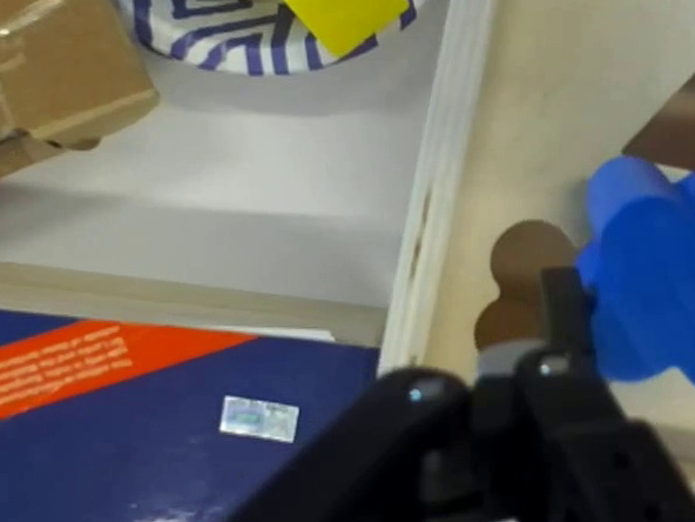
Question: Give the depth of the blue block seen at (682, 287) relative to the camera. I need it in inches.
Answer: It's 5.6 inches away.

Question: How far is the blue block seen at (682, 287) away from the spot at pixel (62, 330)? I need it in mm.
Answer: My estimate is 228 millimeters.

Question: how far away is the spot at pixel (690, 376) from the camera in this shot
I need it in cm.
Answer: Estimated at 14.6 centimeters.

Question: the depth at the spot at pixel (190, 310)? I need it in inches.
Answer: Looks like 12.7 inches.

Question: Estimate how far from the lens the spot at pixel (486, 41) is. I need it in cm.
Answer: 18.3 centimeters from the camera.

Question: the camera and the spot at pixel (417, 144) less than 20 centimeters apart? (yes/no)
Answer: No

